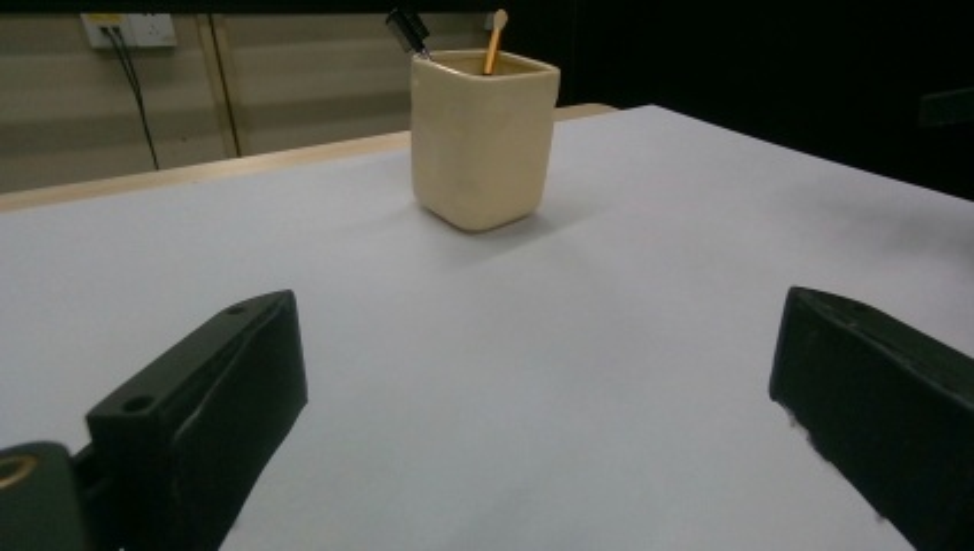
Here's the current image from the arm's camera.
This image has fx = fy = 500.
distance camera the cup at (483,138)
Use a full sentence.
Measured from the camera, the cup at (483,138) is 32 cm away.
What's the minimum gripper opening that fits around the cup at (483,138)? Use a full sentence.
Side to side, the width of the cup at (483,138) is about 10 cm.
